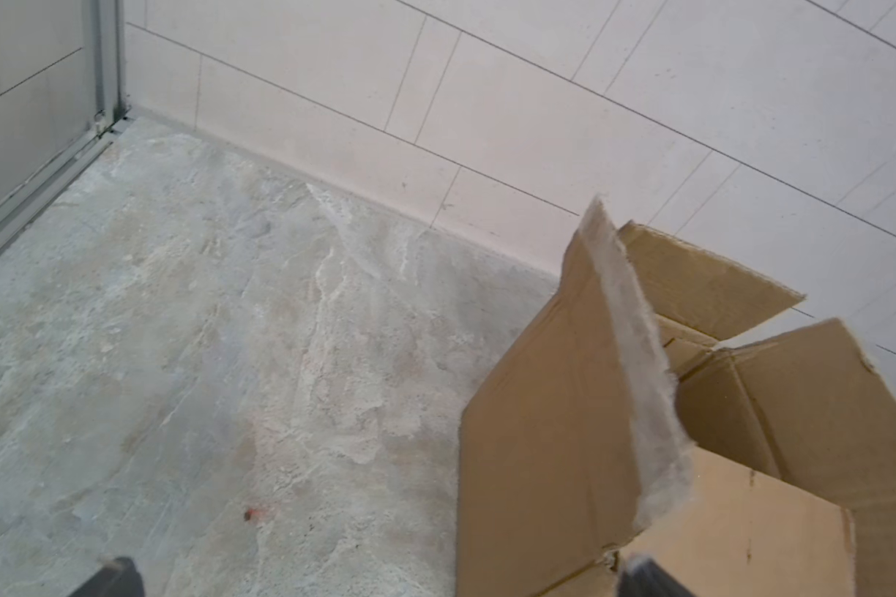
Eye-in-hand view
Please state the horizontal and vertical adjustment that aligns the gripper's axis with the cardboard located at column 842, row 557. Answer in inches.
You'd move 8.9 inches to the right and 4.7 inches down.
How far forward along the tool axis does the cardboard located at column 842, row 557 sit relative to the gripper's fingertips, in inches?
Roughly 3.7 inches ahead of the tips.
